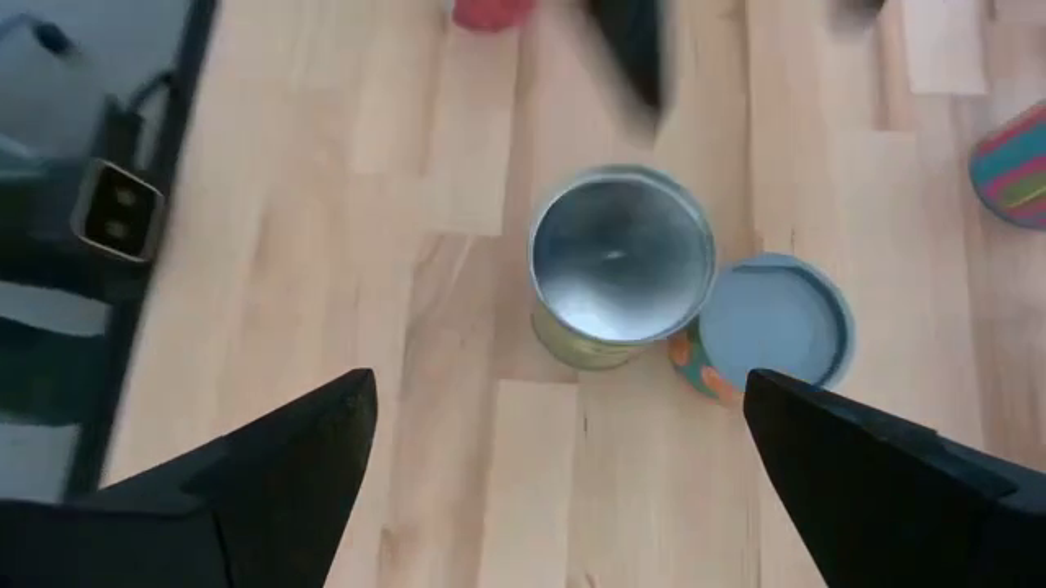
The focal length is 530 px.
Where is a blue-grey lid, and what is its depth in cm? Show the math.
Position in the image: (775, 324)
Edge pixels: (699, 323), (850, 318)
Span in the image = sqrt((850 - 699)^2 + (323 - 318)^2) = 151 px
Real span: about 6.2 cm
Depth = focal length * real span / span in the image = 530 * 6.2 / 151 = 21.8 cm
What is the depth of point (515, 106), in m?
0.314
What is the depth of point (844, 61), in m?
0.315
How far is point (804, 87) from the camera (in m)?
0.311
